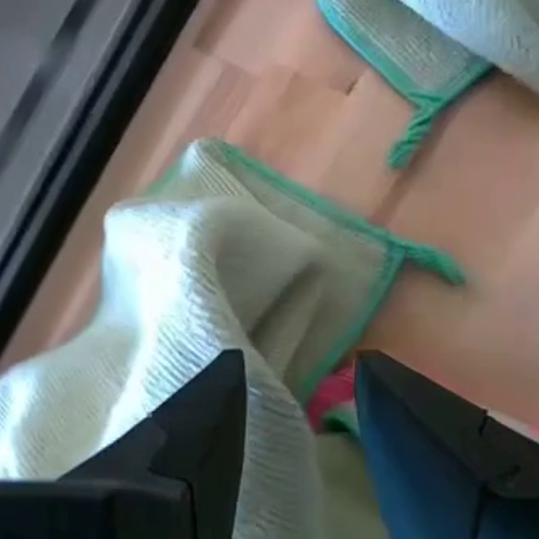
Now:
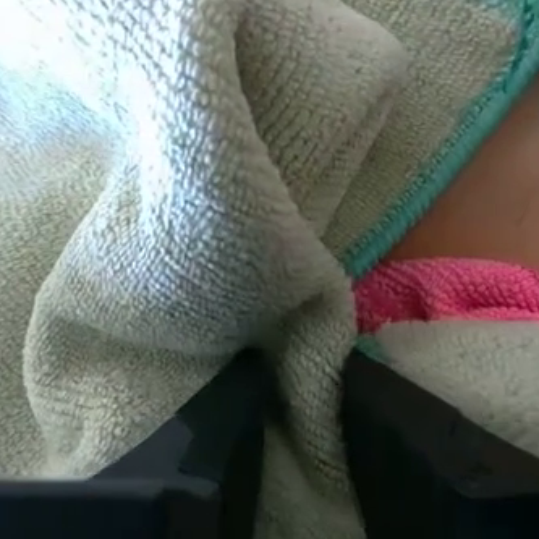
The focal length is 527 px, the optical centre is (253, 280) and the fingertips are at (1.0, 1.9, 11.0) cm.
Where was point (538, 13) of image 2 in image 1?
[391, 245]
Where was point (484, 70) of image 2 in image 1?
[374, 270]
